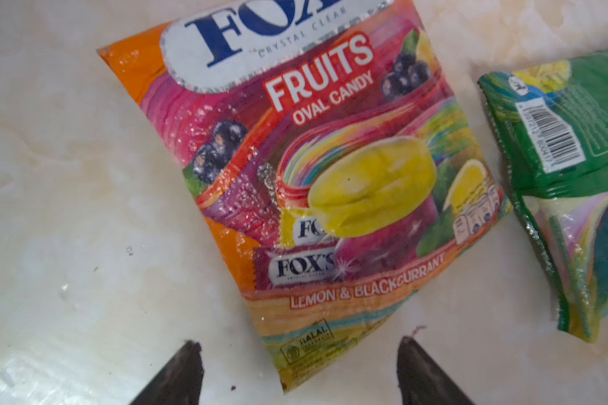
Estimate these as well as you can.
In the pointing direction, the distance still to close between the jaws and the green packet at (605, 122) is 8.5 cm.
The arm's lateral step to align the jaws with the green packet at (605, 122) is 15.6 cm right.
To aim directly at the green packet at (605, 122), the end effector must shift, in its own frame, up.
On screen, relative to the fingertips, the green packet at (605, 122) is higher.
